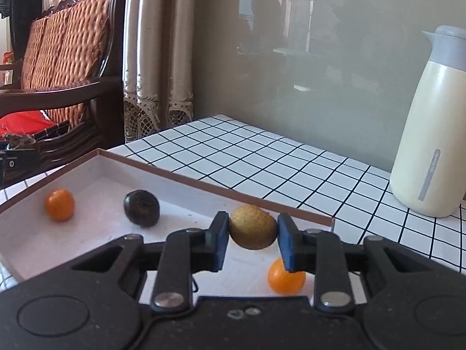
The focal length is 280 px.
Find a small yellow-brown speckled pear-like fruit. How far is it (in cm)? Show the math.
Location: (252, 228)
Edge pixels: (253, 206), (253, 249)
Size in pixels = 249 - 206 = 43 px
Actual size ~ 2.1 cm
Depth = focal length * actual size / size in pixels = 280 * 2.1 / 43 = 13.7 cm
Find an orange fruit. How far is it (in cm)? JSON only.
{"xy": [284, 282], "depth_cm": 22.8}
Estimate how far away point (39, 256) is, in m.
0.224
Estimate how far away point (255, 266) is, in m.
0.269
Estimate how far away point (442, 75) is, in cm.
31.2
